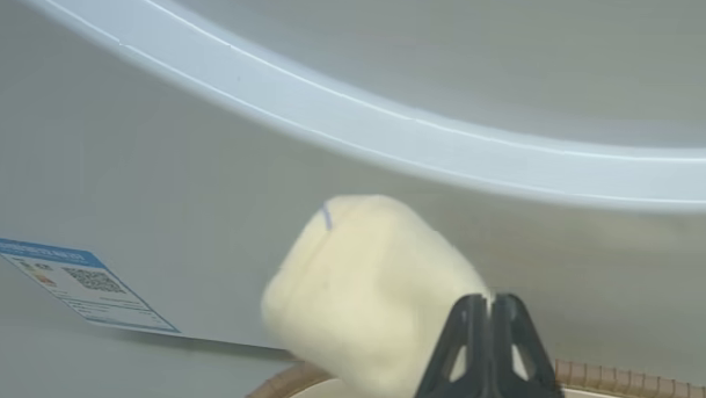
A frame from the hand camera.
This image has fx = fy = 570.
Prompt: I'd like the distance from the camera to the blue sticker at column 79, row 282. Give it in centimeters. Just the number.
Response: 35.0

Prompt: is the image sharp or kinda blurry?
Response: It's a bit soft and blurry, so the fine print on the label can't be read clearly.

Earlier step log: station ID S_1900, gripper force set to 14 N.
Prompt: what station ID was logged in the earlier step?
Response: The logged station ID was S_1900.

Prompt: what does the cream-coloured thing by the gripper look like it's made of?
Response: Soft fabric

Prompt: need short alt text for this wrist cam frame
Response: Gripper with cream cloth beside a pale, curved rim

